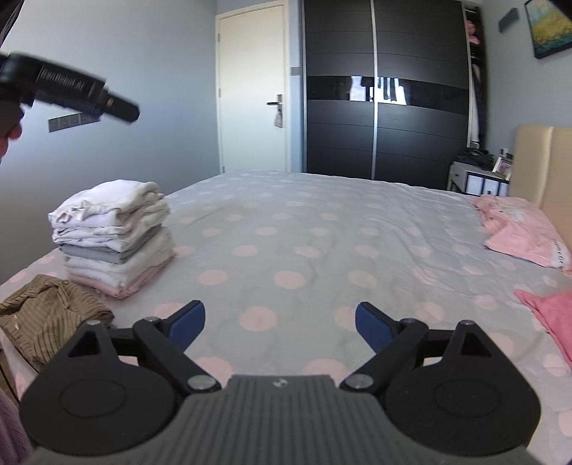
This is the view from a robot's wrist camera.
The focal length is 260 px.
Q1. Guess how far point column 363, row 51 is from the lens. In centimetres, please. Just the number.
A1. 188.4

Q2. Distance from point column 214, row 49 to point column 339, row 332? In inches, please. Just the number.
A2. 115.7

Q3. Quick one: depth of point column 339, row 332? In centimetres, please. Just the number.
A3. 46.4

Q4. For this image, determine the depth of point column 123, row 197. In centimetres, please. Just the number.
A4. 49.7

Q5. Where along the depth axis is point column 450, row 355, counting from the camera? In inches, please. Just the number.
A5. 2.4

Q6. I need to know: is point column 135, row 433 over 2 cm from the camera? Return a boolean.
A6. true

